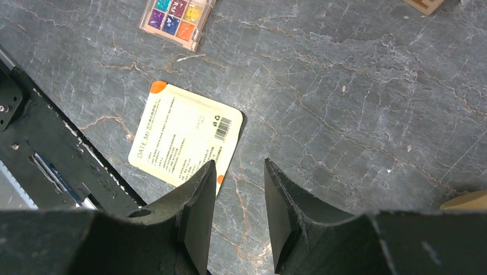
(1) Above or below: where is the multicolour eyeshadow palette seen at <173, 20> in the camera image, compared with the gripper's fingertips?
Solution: above
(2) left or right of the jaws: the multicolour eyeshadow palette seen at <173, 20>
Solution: left
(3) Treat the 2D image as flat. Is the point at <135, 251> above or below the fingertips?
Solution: below
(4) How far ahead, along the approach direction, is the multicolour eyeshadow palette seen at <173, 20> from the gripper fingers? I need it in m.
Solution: 0.18
